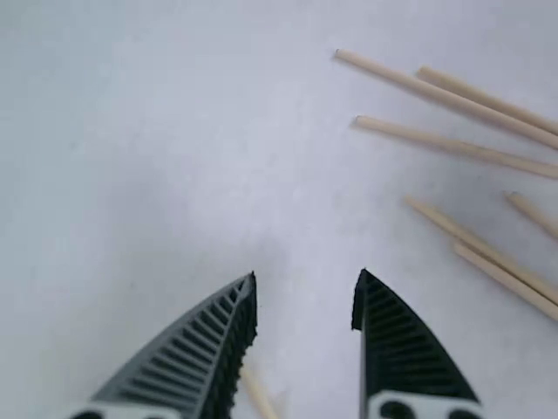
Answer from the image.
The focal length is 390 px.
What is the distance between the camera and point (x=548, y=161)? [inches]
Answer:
Looks like 8.1in.
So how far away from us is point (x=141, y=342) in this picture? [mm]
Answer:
The camera is 196mm from point (x=141, y=342).
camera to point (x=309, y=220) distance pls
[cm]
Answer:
The camera is 21.1cm from point (x=309, y=220).
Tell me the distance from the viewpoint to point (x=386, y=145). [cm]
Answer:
The camera is 22.3cm from point (x=386, y=145).
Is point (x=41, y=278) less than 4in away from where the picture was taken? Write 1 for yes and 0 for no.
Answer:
0
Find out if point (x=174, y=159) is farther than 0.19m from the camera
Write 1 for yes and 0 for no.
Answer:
1
